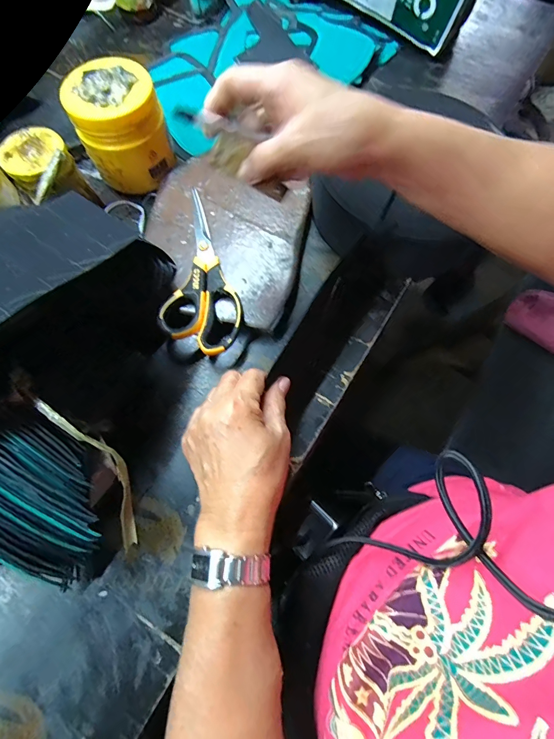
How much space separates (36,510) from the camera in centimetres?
24.0

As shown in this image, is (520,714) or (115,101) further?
(115,101)

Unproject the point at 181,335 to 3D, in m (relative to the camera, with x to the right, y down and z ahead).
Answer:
(-0.092, -0.032, 0.350)

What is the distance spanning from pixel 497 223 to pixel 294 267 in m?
0.193

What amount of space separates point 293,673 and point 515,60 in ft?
2.741

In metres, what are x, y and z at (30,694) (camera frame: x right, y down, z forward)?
(-0.191, 0.252, 0.282)

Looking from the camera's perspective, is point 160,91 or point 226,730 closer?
point 226,730

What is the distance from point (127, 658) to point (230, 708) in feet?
0.415

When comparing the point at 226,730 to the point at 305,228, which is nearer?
the point at 226,730

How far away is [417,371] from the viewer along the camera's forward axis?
1.065 meters

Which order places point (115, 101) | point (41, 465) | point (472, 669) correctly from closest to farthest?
1. point (472, 669)
2. point (41, 465)
3. point (115, 101)

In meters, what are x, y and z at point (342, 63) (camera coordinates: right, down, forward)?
(0.089, -0.418, 0.497)

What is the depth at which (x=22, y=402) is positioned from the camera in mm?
234

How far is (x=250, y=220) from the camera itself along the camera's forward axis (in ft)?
1.350

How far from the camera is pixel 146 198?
43.9cm

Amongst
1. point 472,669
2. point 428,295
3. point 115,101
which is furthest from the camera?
point 428,295

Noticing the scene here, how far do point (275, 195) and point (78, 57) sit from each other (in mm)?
495

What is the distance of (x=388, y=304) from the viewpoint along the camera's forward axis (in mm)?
398

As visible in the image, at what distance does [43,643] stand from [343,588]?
0.245 m

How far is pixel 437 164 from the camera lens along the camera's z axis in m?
0.246

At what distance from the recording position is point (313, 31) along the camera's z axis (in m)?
0.515

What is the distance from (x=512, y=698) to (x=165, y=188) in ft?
1.658

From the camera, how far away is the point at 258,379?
0.290m
